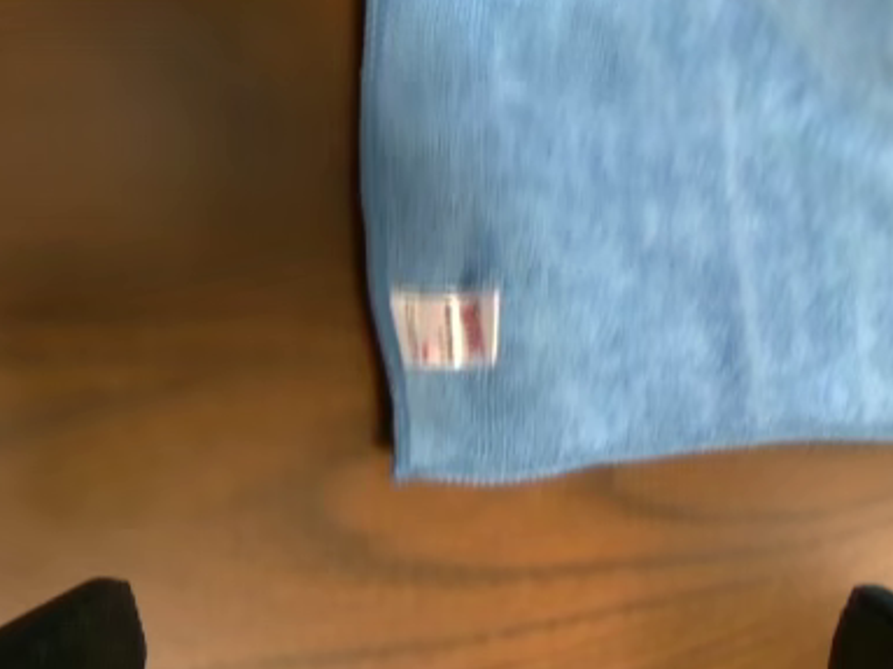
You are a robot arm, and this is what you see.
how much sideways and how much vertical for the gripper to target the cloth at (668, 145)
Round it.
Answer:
7 cm right, 2 cm up
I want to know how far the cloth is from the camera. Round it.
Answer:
Approx. 26 cm
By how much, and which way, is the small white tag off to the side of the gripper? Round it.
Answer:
1 cm left
